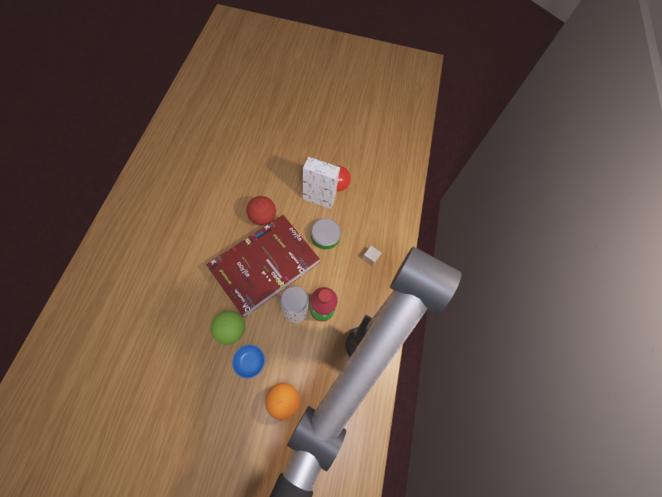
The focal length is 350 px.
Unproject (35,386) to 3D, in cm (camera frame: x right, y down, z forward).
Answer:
(-67.8, 31.7, 79.6)

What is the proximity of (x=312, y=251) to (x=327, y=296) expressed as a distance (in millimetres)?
188

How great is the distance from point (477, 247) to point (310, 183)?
0.833 m

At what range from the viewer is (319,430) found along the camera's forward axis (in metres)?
0.550

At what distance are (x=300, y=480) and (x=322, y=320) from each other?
398 millimetres

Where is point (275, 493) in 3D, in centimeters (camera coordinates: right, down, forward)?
(-8.6, 37.8, 53.6)

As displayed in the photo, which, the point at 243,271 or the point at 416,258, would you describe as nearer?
the point at 416,258

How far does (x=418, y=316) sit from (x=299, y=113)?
89.7 cm

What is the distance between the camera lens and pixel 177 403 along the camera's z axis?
0.803 meters

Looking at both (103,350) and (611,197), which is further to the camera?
(103,350)

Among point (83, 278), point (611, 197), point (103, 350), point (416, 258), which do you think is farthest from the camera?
point (83, 278)

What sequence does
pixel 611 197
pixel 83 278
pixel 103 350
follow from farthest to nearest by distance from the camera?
1. pixel 83 278
2. pixel 103 350
3. pixel 611 197

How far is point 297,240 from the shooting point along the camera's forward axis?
0.947m

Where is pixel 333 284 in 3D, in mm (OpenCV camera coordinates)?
(8, 98, 941)

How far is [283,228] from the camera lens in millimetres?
958

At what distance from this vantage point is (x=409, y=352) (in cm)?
181.5

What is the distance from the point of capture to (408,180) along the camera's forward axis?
1.090 meters

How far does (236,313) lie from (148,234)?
0.361 m

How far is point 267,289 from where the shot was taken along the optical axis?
888 mm

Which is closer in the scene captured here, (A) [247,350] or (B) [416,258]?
(B) [416,258]

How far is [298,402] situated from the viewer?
77.7 cm

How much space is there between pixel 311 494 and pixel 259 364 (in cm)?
34.9

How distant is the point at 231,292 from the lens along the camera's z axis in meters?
0.878
